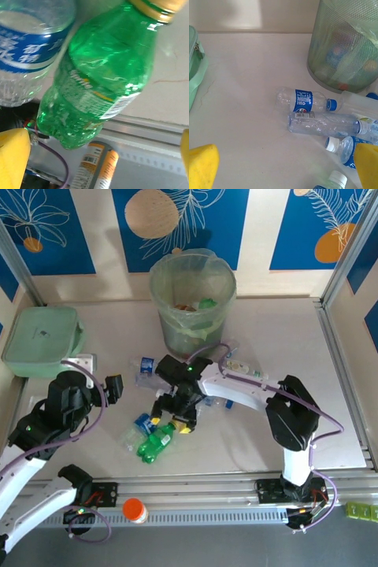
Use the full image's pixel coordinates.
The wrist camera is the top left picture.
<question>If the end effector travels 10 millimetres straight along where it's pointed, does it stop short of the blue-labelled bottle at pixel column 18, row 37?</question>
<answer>yes</answer>
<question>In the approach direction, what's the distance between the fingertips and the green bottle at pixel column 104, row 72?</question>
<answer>roughly 3.3 centimetres</answer>
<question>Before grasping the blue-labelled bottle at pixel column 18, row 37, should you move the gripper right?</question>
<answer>no</answer>
